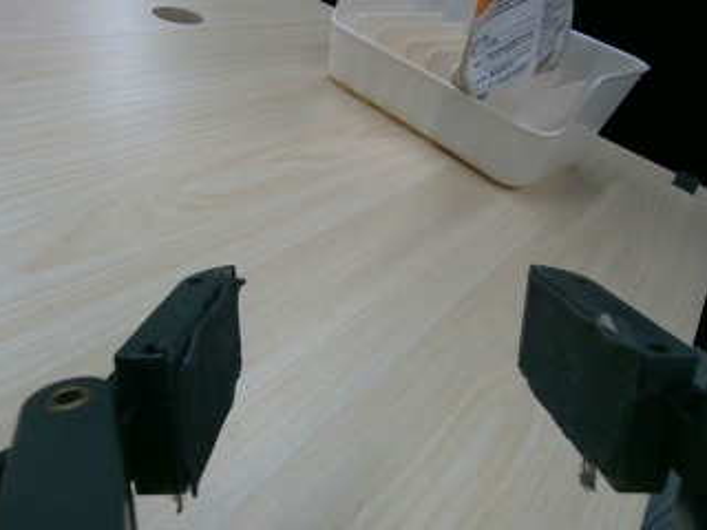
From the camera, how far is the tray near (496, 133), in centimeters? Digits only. 33.9
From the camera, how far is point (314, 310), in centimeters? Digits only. 22.3
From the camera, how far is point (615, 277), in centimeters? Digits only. 31.2
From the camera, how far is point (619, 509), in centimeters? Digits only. 18.6
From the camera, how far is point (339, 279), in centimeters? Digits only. 24.3
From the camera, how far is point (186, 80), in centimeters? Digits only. 37.1
